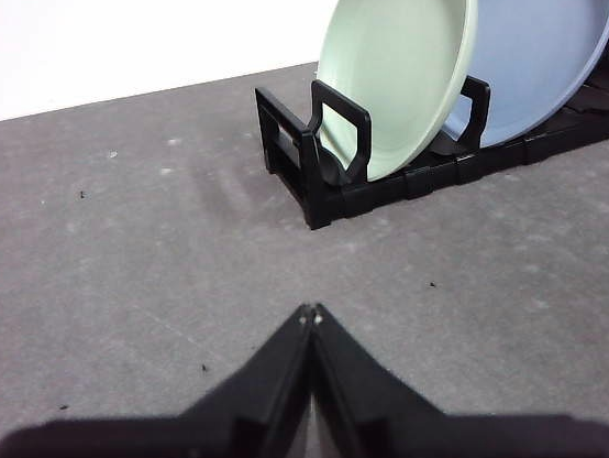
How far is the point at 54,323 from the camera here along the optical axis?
31.6 centimetres

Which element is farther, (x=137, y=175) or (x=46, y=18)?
(x=46, y=18)

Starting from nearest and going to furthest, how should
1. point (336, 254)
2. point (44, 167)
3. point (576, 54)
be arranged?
1. point (336, 254)
2. point (576, 54)
3. point (44, 167)

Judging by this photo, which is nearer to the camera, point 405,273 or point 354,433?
point 354,433

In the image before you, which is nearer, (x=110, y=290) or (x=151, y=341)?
(x=151, y=341)

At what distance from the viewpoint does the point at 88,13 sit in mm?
614

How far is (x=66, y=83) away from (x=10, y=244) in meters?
0.33

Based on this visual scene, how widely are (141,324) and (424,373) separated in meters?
0.17

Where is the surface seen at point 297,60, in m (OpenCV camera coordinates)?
(-0.010, -0.250, 0.734)

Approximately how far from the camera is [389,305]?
30.1cm

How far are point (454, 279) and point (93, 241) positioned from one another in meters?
0.27

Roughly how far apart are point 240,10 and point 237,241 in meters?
0.43

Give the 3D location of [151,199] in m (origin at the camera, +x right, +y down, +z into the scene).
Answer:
(-0.134, -0.025, 0.437)

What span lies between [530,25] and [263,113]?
0.24m

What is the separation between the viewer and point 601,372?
247 millimetres

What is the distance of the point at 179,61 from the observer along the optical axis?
2.223 feet

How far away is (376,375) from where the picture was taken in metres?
0.09

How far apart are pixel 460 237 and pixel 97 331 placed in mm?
246

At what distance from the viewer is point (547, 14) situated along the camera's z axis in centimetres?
41.1

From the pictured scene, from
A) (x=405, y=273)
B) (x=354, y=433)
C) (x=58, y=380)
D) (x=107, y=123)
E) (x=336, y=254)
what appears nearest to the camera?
(x=354, y=433)

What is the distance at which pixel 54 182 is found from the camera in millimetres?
482

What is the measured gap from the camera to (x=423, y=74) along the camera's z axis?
0.37 metres

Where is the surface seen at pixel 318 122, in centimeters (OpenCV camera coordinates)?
(1.2, -9.5, 44.4)
